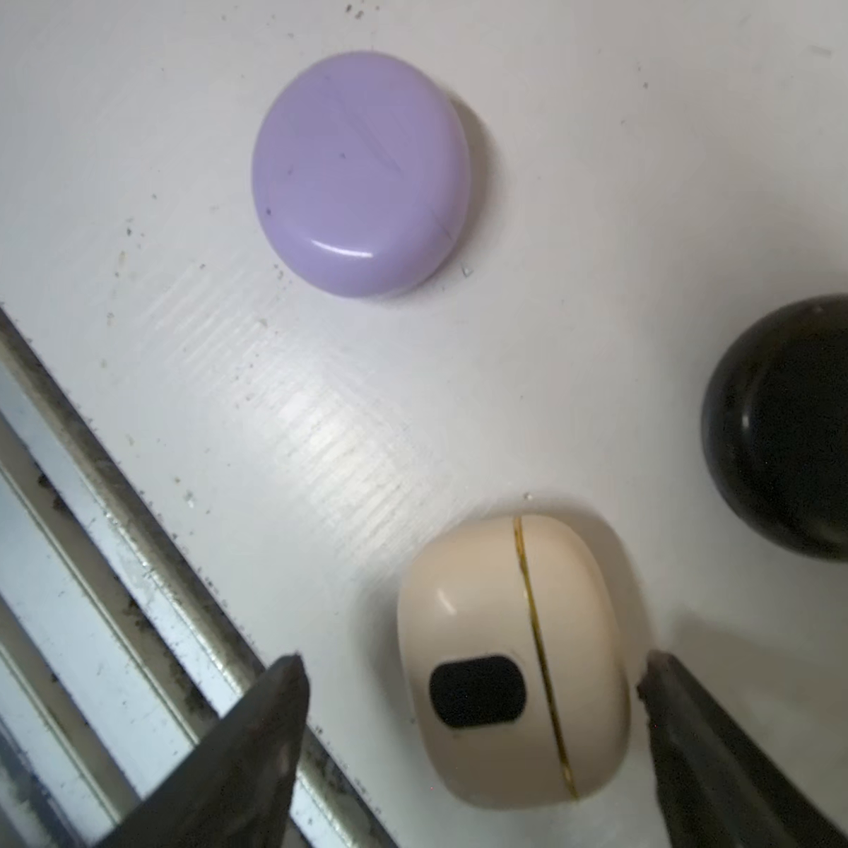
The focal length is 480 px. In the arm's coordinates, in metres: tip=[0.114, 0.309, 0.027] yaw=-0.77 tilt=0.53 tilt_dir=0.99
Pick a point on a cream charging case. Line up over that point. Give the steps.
Cream charging case: pixel (511, 662)
Where the gripper would land: (469, 682)
Offset right in the picture: about 0.009 m
Offset up in the picture: about 0.004 m
Picture right, in the arm's axes = (cos(yaw), sin(yaw)) = (cos(-0.77), sin(-0.77)) = (0.718, -0.696)
Picture up, in the arm's axes = (-sin(yaw), cos(yaw)) = (0.696, 0.718)
Move = offset right * picture right + offset up * picture up = 0.009 * (0.718, -0.696) + 0.004 * (0.696, 0.718) = (0.009, -0.003) m
New position = tip + move = (0.114, 0.309) + (0.009, -0.003) = (0.123, 0.306) m
Distance to move = sqrt(0.009^2 + (-0.003)^2) = 0.009 m
Lined up before moving (within 0.02 m)? 0.009 < 0.02, so yes
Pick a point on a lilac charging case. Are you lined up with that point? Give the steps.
Lilac charging case: pixel (363, 171)
Where the gripper would land: (469, 682)
Offset right in the picture: about -0.021 m
Offset up in the picture: about 0.097 m
Picture right, in the arm's axes = (cos(yaw), sin(yaw)) = (cos(-0.77), sin(-0.77)) = (0.718, -0.696)
Picture up, in the arm's axes = (-sin(yaw), cos(yaw)) = (0.696, 0.718)
Move = offset right * picture right + offset up * picture up = -0.021 * (0.718, -0.696) + 0.097 * (0.696, 0.718) = (0.052, 0.084) m
New position = tip + move = (0.114, 0.309) + (0.052, 0.084) = (0.166, 0.393) m
Distance to move = sqrt(0.052^2 + 0.084^2) = 0.099 m
Lined up (within 0.02 m)? 0.099 >= 0.02, so no
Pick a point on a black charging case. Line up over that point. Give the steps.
Black charging case: pixel (847, 425)
Where the gripper would land: (469, 682)
Offset right in the picture: about 0.071 m
Offset up in the picture: about 0.048 m
Picture right, in the arm's axes = (cos(yaw), sin(yaw)) = (cos(-0.77), sin(-0.77)) = (0.718, -0.696)
Picture up, in the arm's axes = (-sin(yaw), cos(yaw)) = (0.696, 0.718)
Move = offset right * picture right + offset up * picture up = 0.071 * (0.718, -0.696) + 0.048 * (0.696, 0.718) = (0.084, -0.015) m
New position = tip + move = (0.114, 0.309) + (0.084, -0.015) = (0.198, 0.294) m
Distance to move = sqrt(0.084^2 + (-0.015)^2) = 0.085 m
Lined up before moving (within 0.02 m)? 0.085 >= 0.02, so no
